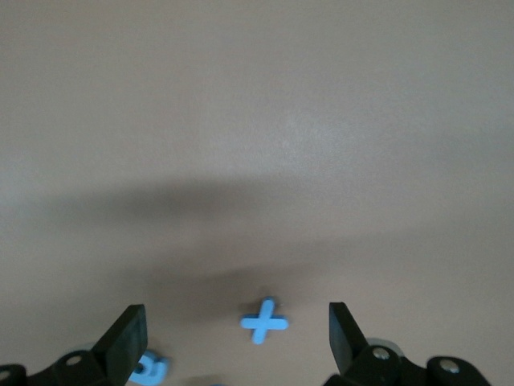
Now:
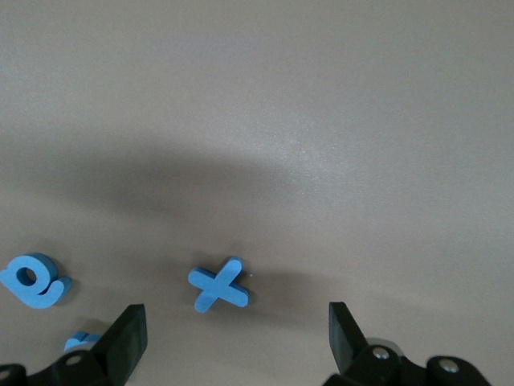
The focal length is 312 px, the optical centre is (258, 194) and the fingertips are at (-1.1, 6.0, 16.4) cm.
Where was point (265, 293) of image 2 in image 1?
[296, 313]
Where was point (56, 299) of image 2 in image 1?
[163, 375]
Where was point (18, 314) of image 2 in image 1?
out of view
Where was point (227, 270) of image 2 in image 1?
[264, 308]
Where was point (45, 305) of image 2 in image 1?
[157, 381]
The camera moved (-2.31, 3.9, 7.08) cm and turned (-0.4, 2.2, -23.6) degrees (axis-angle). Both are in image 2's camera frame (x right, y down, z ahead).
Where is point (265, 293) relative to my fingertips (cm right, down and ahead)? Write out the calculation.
Match in image 1: (296, 313)
Lens distortion: small
With the camera's turn undone = (296, 313) rotated by (0.4, -2.2, 23.6) degrees = (234, 313)
Shift in x = 234 − 265 = -31 px
Pixels from centre = 234 − 258 = -24 px
Depth = (focal length × move right − pixels from centre × move ahead) ÷ shift = (312 × (-2.31) − (-24) × 7.08) ÷ (-31) = (-720.72 − (-169.92)) ÷ (-31) = -550.8 ÷ (-31) = 17.8 cm
Right of the camera = (x − centre x) × depth ÷ focal length = (265 − 258) × 17.8 ÷ 312 = 0.4 cm
Down from the camera = (y − centre y) × depth ÷ focal length = (293 − 194) × 17.8 ÷ 312 = 5.6 cm
Offset = (right, down, depth) − fingertips = (0.4, 5.6, 17.8) − (-1.1, 6.0, 16.4) = (1.5, -0.4, 1.4) cm
Would the fingertips close on that exact spot? maybe
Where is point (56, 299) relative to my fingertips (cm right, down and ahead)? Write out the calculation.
Match in image 1: (163, 375)
Lens distortion: small
With the camera's turn undone = (163, 375) rotated by (0.4, -2.2, 23.6) degrees = (85, 319)
Shift in x = 85 − 56 = 29 px
Pixels from centre = 85 − 258 = -173 px
Depth = (focal length × move right − pixels from centre × move ahead) ÷ shift = (312 × (-2.31) − (-173) × 7.08) ÷ 29 = (-720.72 − (-1224.84)) ÷ 29 = 504.12 ÷ 29 = 17.4 cm
Right of the camera ≈ -11.4 cm
Down from the camera ≈ 6.0 cm
Offset = (right, down, depth) − fingertips = (-11.4, 6.0, 17.4) − (-1.1, 6.0, 16.4) = (-10.3, 0.0, 1.0) cm
Would the fingertips close on that exact spot? no
